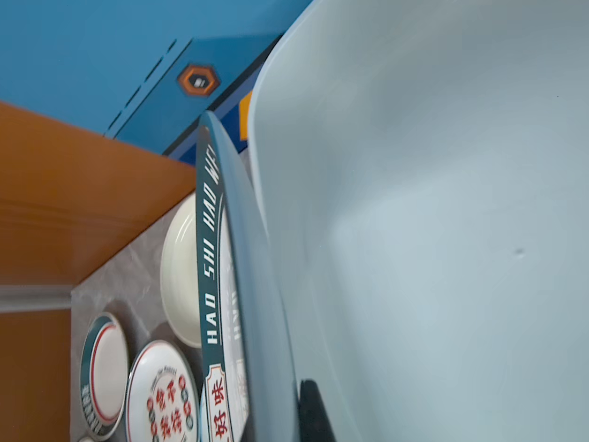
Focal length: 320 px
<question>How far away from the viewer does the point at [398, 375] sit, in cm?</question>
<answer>It's 27.6 cm away.</answer>
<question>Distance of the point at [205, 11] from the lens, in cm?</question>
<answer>28.0 cm or so.</answer>
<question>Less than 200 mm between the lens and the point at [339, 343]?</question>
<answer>no</answer>
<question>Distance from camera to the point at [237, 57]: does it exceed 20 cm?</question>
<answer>yes</answer>
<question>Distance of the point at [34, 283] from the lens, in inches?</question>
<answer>The camera is 28.8 in from the point at [34, 283].</answer>
